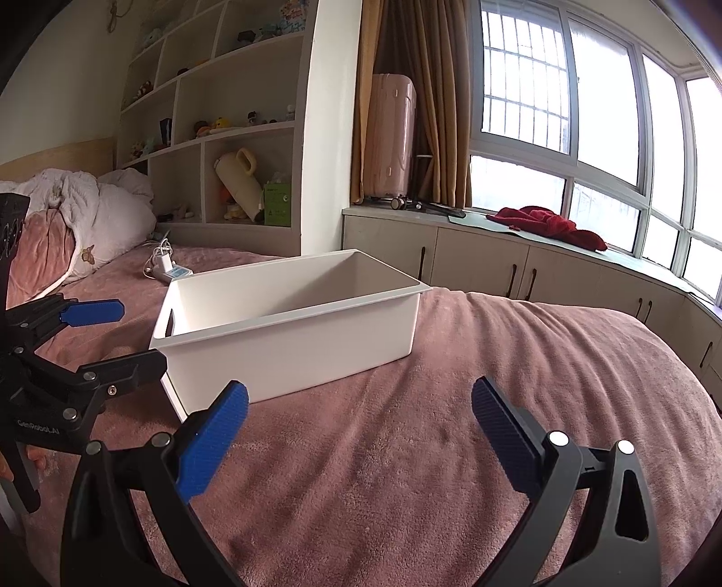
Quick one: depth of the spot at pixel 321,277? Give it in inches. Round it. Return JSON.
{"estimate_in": 17}
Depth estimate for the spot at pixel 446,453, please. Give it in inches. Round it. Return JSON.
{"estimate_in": 8}
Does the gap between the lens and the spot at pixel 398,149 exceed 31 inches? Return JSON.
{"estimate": true}
